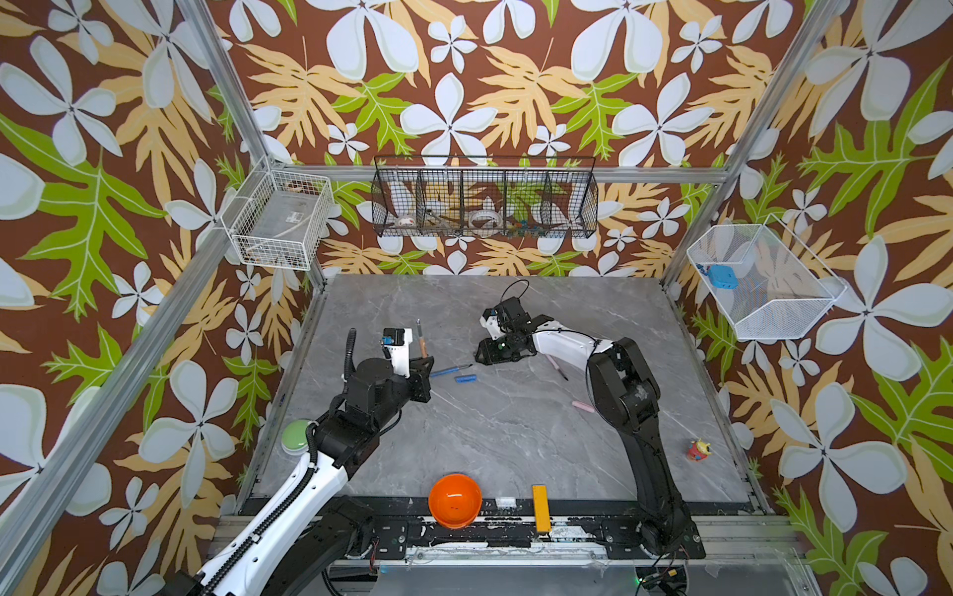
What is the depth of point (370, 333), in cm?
110.4
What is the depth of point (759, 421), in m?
0.854
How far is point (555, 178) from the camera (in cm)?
94.1
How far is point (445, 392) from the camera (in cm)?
97.0
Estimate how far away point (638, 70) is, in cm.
77.9
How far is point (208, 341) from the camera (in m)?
0.744
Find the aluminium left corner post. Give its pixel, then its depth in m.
(249, 120), 0.844 m
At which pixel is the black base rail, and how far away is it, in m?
(368, 526), 0.670 m
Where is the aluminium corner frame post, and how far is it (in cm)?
(815, 34), 71.3 cm
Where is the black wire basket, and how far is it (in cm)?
(420, 197), 98.5 cm
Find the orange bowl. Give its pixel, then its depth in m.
(455, 500), 0.792 m
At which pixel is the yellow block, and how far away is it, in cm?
(542, 501), 79.6 cm
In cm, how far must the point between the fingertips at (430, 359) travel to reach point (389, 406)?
16.9
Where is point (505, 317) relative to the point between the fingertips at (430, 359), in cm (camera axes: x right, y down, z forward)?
16.6, -8.9, 10.5
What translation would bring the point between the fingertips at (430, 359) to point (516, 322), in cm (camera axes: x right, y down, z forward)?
19.1, -7.7, 8.4
